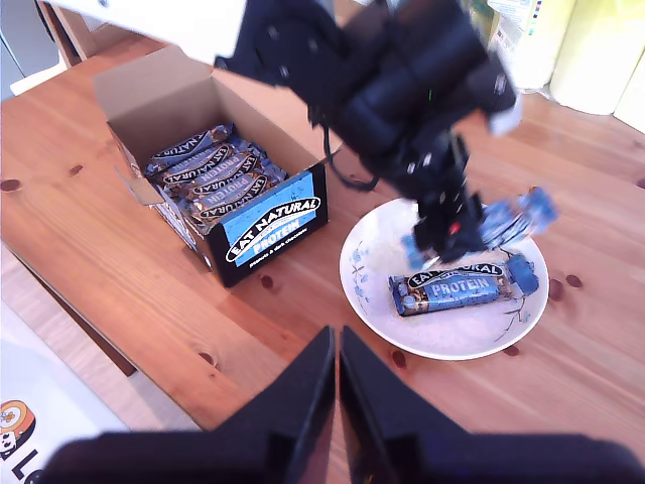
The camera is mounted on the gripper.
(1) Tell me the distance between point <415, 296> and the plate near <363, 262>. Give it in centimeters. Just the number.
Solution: 7.0
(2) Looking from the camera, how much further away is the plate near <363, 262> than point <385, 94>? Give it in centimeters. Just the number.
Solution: 18.9
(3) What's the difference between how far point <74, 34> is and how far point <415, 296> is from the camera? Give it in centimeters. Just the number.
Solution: 37.2
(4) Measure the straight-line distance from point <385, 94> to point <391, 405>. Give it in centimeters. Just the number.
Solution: 23.2
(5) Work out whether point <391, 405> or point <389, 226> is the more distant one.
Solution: point <389, 226>
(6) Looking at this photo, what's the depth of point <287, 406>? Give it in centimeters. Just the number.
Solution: 8.6
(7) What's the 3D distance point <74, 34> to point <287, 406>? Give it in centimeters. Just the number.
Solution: 92.7
